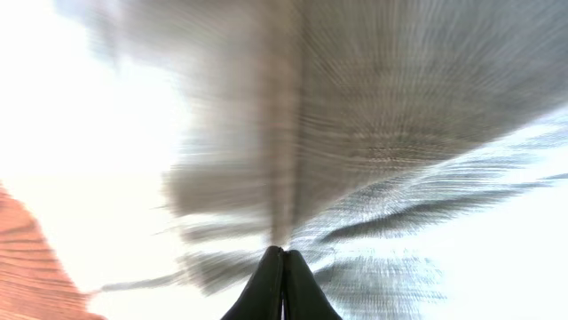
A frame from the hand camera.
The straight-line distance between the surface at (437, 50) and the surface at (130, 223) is 17 centimeters.
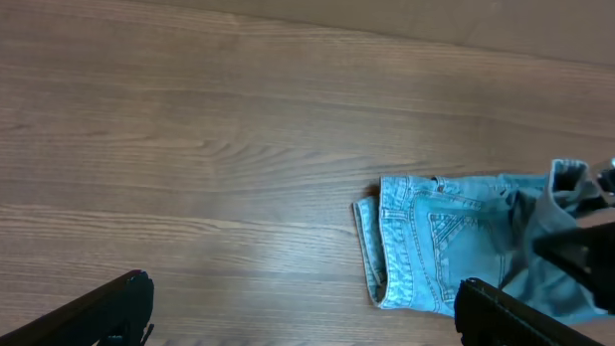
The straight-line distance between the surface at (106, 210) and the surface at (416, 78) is 56 centimeters.
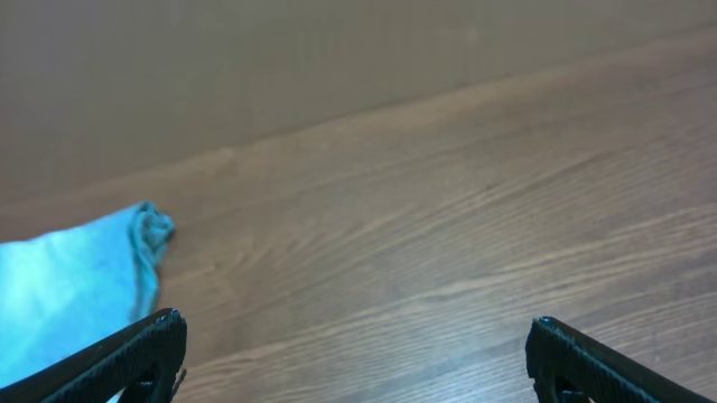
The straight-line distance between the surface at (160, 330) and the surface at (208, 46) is 53 centimeters.
